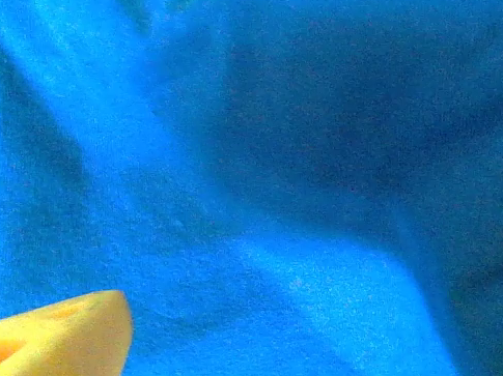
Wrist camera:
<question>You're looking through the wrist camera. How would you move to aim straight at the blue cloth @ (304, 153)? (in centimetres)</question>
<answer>0.2 cm to the left and 1.2 cm up</answer>
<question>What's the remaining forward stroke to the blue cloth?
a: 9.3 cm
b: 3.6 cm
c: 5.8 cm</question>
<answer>c: 5.8 cm</answer>
